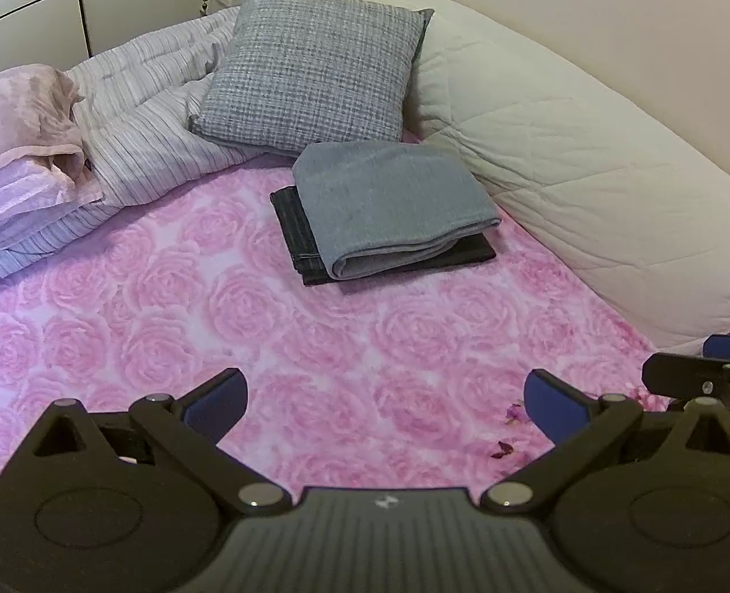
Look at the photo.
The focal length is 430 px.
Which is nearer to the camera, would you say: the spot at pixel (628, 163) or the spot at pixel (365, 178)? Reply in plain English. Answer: Pretty sure it's the spot at pixel (628, 163).
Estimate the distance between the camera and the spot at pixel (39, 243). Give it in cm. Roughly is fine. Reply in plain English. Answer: Its depth is about 58 cm.
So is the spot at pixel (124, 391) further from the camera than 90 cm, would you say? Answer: No
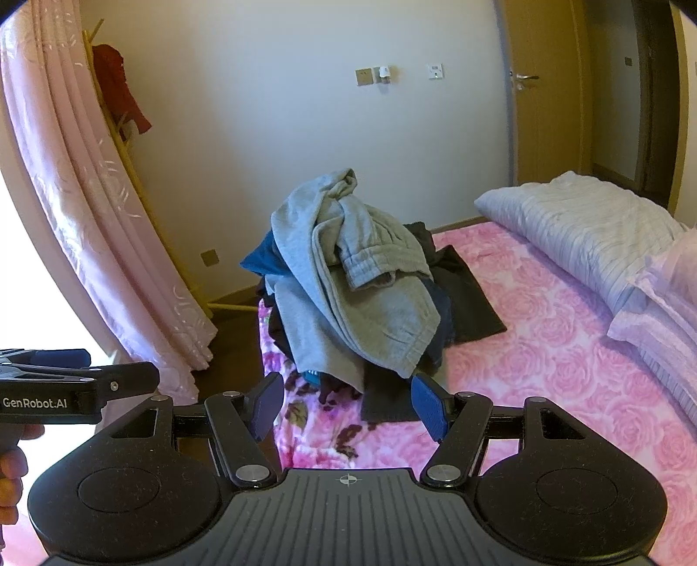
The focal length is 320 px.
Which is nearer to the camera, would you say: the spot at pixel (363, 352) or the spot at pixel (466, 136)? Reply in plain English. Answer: Pretty sure it's the spot at pixel (363, 352).
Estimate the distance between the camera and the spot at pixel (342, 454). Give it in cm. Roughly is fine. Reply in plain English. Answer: Its depth is about 50 cm.
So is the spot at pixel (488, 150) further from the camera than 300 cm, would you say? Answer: No
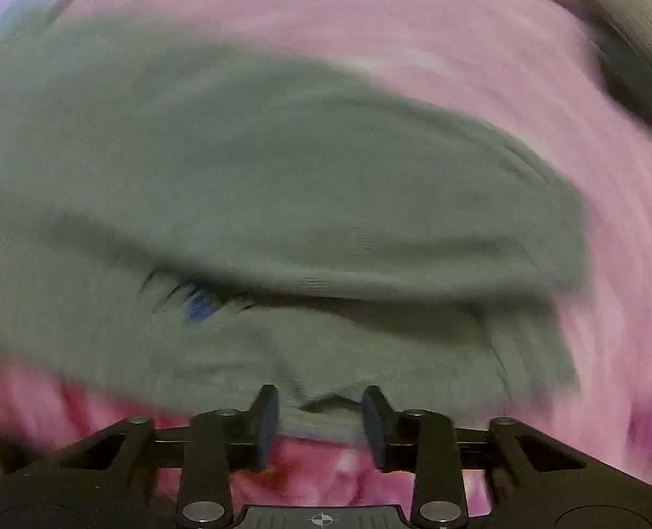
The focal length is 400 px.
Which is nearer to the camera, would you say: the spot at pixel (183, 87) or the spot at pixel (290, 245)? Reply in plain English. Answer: Pretty sure it's the spot at pixel (290, 245).
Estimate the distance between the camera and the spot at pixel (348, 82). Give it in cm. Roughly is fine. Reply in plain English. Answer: Its depth is about 31 cm.
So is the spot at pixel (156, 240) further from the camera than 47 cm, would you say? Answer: No
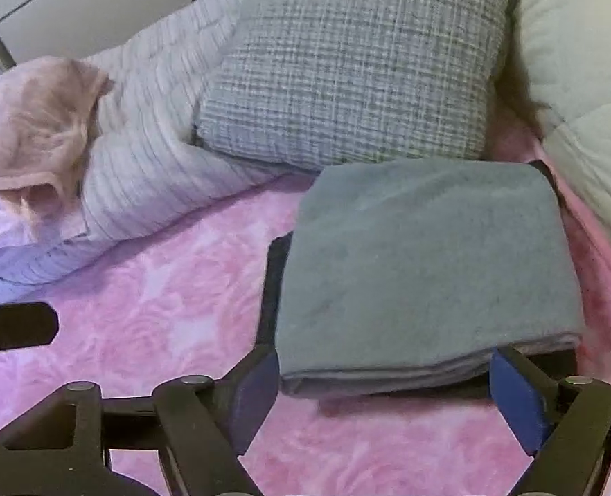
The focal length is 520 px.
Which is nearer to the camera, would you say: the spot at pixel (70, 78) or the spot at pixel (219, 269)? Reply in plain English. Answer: Pretty sure it's the spot at pixel (219, 269).
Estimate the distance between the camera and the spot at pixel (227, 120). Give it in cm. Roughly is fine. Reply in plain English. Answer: Its depth is about 69 cm.
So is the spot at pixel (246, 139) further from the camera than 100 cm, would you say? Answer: No
